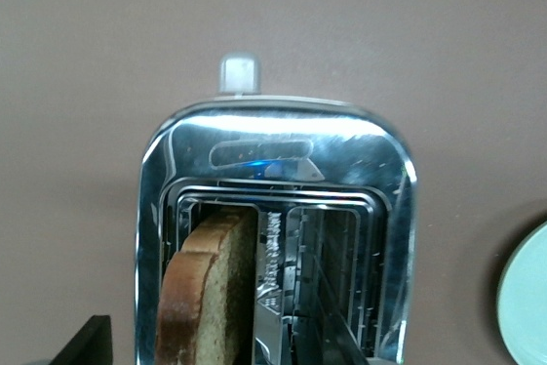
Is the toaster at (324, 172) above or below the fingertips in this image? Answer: In the image, the toaster at (324, 172) is above the fingertips.
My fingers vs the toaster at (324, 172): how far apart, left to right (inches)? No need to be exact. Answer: Probably 2 inches to the right.
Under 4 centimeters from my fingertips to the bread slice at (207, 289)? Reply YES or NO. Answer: YES
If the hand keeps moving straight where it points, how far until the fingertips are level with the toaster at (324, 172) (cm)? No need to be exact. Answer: Roughly 3 centimeters ahead of the tips.
